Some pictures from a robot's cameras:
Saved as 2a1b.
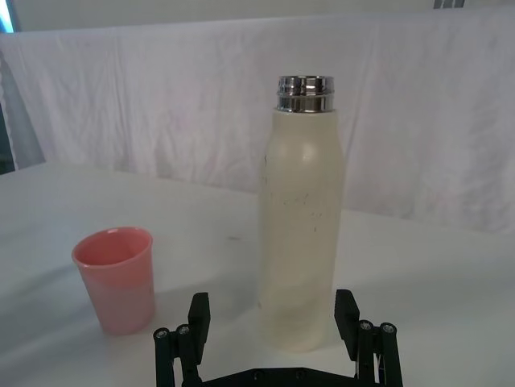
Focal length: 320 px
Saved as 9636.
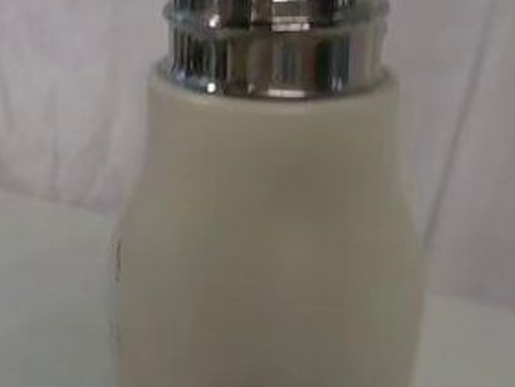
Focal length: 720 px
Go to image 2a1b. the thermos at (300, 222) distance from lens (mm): 224
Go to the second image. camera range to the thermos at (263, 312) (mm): 135
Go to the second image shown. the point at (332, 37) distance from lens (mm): 125
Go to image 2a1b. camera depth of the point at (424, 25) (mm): 462
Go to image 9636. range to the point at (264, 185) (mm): 130
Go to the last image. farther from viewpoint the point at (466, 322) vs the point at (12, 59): point at (12, 59)
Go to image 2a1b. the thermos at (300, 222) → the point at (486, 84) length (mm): 424
